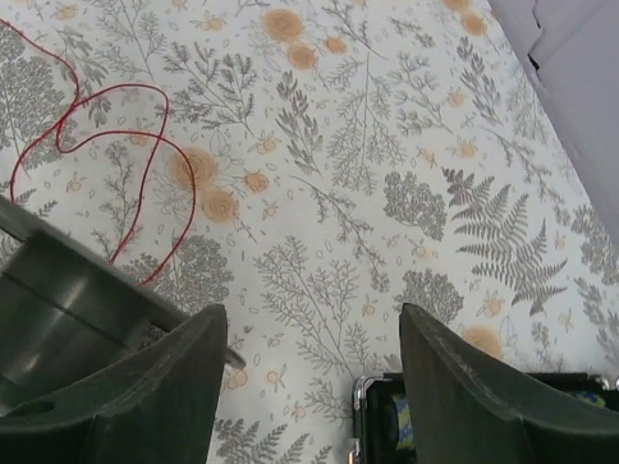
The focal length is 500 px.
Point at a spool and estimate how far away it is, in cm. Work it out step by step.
Position in the image: (398, 417)
Opposite edges: (395, 395), (400, 448)
Span in pixels = sqrt((400 - 395)^2 + (448 - 395)^2) = 53 px
True span ≈ 3.6 cm
Distance = focal length * true span / span in pixels = 500 * 3.6 / 53 = 34.0 cm
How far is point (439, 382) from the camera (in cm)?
10.3
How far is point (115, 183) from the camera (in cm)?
41.0
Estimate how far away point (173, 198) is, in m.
0.42
